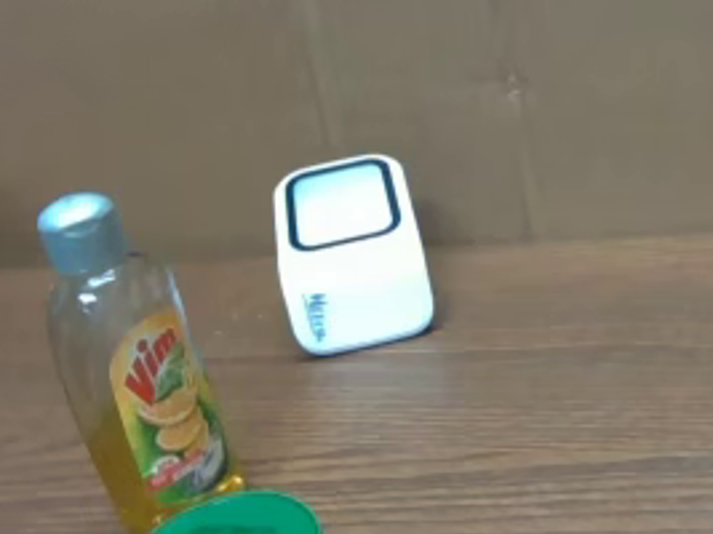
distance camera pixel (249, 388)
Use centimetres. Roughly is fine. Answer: roughly 54 cm
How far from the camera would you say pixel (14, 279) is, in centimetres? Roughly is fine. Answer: roughly 83 cm
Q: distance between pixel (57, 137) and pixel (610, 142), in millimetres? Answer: roughly 477 mm
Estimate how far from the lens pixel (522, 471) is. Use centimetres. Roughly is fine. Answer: roughly 40 cm
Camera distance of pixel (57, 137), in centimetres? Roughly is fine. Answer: roughly 79 cm
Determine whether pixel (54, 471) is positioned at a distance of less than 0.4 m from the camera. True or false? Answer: false
